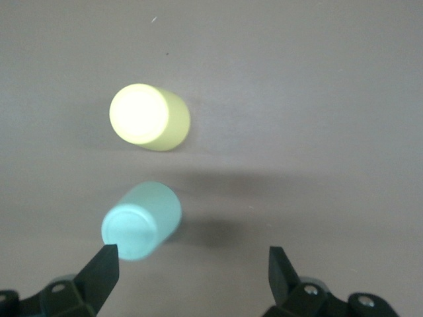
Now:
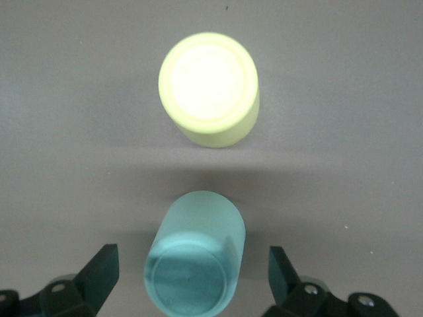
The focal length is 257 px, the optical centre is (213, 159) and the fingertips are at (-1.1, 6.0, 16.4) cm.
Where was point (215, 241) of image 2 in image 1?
[145, 211]
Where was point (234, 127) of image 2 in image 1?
[158, 140]
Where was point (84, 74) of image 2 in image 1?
[67, 98]
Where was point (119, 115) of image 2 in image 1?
[92, 127]
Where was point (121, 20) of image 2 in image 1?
[92, 61]
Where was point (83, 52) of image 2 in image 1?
[66, 82]
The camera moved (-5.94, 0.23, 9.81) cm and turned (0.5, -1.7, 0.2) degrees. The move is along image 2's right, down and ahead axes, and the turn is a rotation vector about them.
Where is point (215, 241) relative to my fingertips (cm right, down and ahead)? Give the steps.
Match in image 1: (145, 211)
Lens distortion: small
Corrected for the turn = (145, 211) rotated by (-0.5, 1.7, -0.2) degrees = (153, 213)
Disparity in x = 153 − 215 = -62 px
Pixels from centre = 153 − 213 = -60 px
Depth = (focal length × move right − pixels from centre × move ahead) ÷ disparity = (257 × (-5.94) − (-60) × 9.81) ÷ (-62) = (-1526.58 − (-588.6)) ÷ (-62) = -937.98 ÷ (-62) = 15.1 cm
Right of the camera = (x − centre x) × depth ÷ focal length = (215 − 213) × 15.1 ÷ 257 = 0.1 cm
Down from the camera = (y − centre y) × depth ÷ focal length = (241 − 159) × 15.1 ÷ 257 = 4.8 cm
Offset = (right, down, depth) − fingertips = (0.1, 4.8, 15.1) − (-1.1, 6.0, 16.4) = (1.2, -1.2, -1.3) cm
Would the fingertips close on that exact spot? maybe
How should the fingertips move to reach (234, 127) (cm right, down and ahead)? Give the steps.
Match in image 1: (158, 140)
Lens distortion: small
Corrected for the turn = (158, 140) rotated by (-0.5, 1.7, -0.2) degrees = (166, 143)
Disparity in x = 166 − 234 = -68 px
Pixels from centre = 166 − 213 = -47 px
Depth = (focal length × move right − pixels from centre × move ahead) ÷ disparity = (257 × (-5.94) − (-47) × 9.81) ÷ (-68) = (-1526.58 − (-461.07)) ÷ (-68) = -1065.51 ÷ (-68) = 15.7 cm
Right of the camera = (x − centre x) × depth ÷ focal length = (234 − 213) × 15.7 ÷ 257 = 1.3 cm
Down from the camera = (y − centre y) × depth ÷ focal length = (127 − 159) × 15.7 ÷ 257 = -2.0 cm
Offset = (right, down, depth) − fingertips = (1.3, -2.0, 15.7) − (-1.1, 6.0, 16.4) = (2.4, -8.0, -0.7) cm
Would the fingertips close on that exact spot? no
